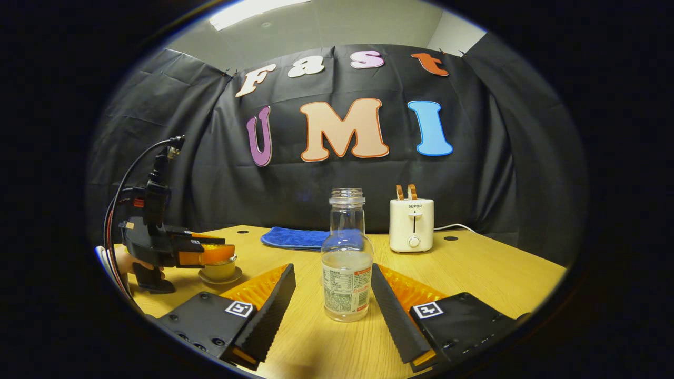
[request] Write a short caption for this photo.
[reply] Gripper jaws around a clear bottle on a table
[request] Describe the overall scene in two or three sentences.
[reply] A fisheye view shows a light wooden table with a clear bottle standing between two gripper jaws, with a white toaster and a blue cloth further back. A black robotic device with orange parts is at the left, next to a cup. Behind the table, a black curtain carries colourful letters reading "Fast UMI".
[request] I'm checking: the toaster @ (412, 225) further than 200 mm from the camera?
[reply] Yes.
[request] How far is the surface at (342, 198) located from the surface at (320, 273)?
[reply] 241 mm.
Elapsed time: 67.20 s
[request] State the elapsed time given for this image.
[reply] The elapsed time given is 67.20 s.
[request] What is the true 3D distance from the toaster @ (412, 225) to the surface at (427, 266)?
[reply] 135 mm.
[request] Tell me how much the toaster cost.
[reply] The photo doesn't show what the toaster cost, so I can't tell.
